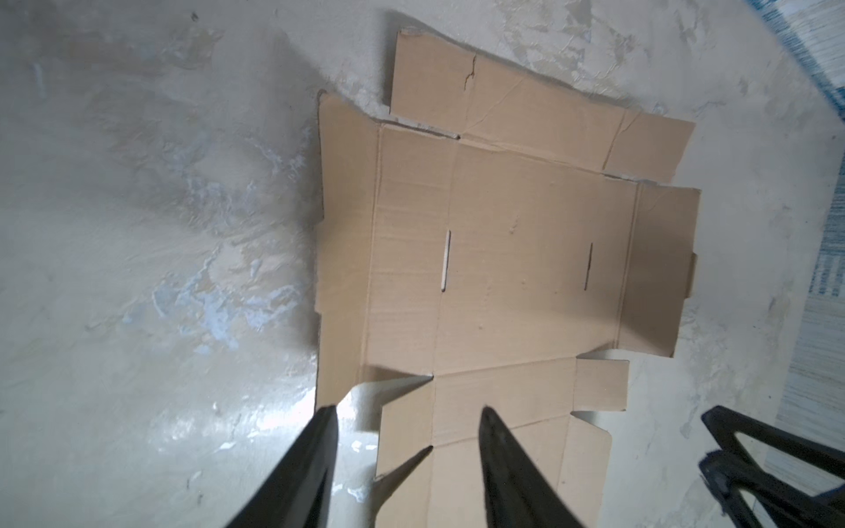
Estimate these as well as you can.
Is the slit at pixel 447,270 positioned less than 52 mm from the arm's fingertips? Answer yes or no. no
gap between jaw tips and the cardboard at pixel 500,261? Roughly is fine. approx. 153 mm
